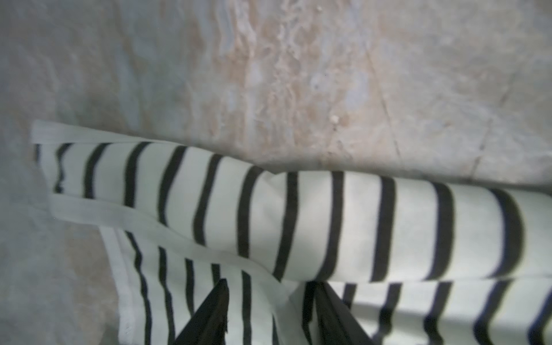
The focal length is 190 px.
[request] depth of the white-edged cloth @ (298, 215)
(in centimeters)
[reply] 8.3 centimeters
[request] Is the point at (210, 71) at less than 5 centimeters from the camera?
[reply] no
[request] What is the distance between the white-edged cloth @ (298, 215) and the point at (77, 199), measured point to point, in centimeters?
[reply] 12.4 centimeters
